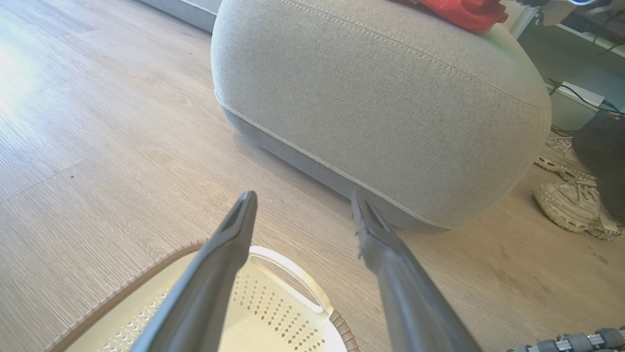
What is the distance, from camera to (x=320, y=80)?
369 mm

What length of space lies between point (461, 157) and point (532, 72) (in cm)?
15.3

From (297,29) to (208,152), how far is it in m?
0.35

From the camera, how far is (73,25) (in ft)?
2.69

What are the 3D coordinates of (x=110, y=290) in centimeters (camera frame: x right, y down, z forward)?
(-28.8, 17.5, 33.6)

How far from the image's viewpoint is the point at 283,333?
0.32 m

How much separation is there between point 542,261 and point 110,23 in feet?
5.26

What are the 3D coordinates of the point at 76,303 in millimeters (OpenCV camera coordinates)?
(-323, 185, 315)

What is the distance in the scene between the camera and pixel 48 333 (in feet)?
0.94

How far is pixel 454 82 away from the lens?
0.972ft

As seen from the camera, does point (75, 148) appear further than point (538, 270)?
No

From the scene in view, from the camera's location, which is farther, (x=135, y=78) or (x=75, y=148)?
(x=135, y=78)

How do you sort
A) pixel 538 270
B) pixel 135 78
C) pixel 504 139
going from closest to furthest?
pixel 504 139 → pixel 538 270 → pixel 135 78

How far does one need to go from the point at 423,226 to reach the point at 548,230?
1.803 feet

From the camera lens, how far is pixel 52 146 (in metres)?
0.47

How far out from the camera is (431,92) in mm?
307

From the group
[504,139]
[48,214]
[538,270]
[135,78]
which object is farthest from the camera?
[135,78]

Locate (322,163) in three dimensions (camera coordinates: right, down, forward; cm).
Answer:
(2.3, -1.3, 45.1)

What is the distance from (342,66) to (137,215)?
429 mm

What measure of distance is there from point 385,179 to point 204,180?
365 millimetres

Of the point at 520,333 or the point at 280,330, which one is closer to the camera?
the point at 280,330

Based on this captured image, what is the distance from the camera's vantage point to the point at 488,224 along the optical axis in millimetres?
619

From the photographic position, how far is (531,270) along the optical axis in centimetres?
54.3
